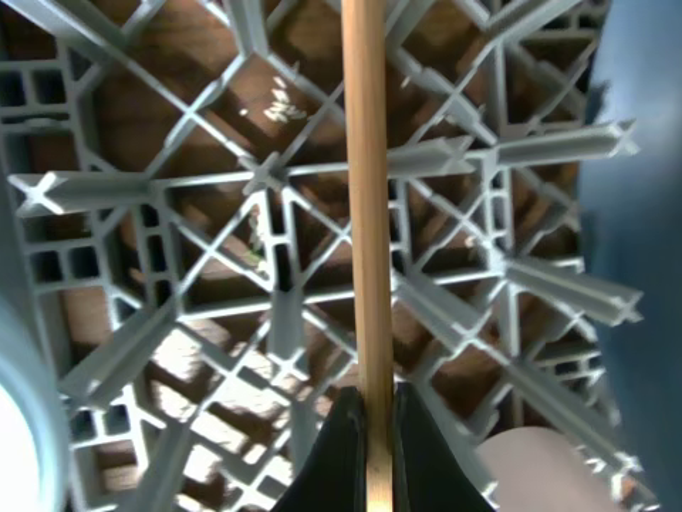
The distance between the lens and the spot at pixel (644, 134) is 139 mm.
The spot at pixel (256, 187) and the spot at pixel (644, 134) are 143 mm apart.
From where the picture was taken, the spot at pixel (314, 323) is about 207 mm away.
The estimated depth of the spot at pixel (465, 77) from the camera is 196 mm.
